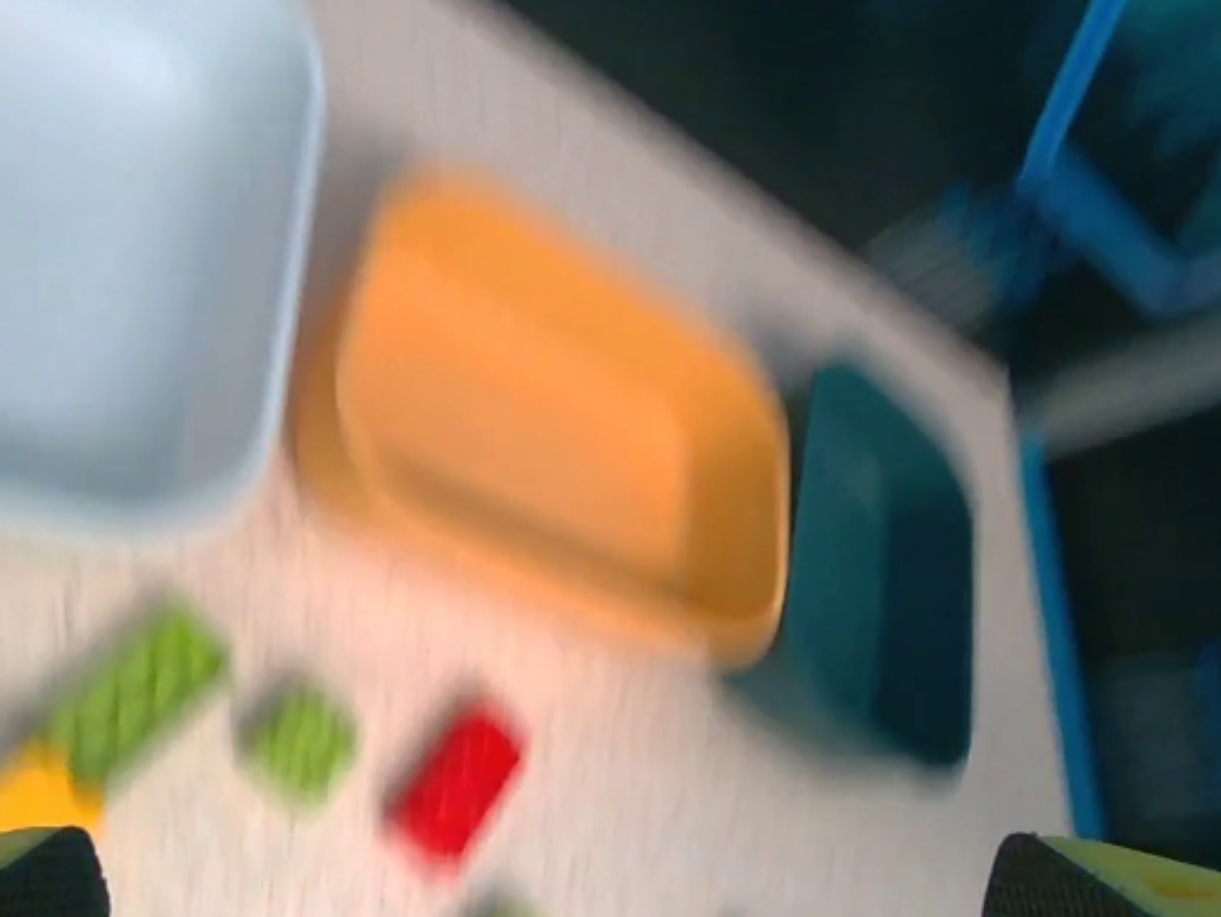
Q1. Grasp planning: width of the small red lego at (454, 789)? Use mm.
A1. About 32 mm, judging by the image.

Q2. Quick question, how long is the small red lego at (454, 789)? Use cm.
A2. That's around 6.3 cm.

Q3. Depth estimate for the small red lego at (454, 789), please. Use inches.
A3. It's 14.2 in away.

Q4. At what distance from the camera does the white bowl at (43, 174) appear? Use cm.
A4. It's 34.8 cm away.

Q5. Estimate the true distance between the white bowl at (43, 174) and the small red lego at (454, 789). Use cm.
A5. About 28.3 cm apart.

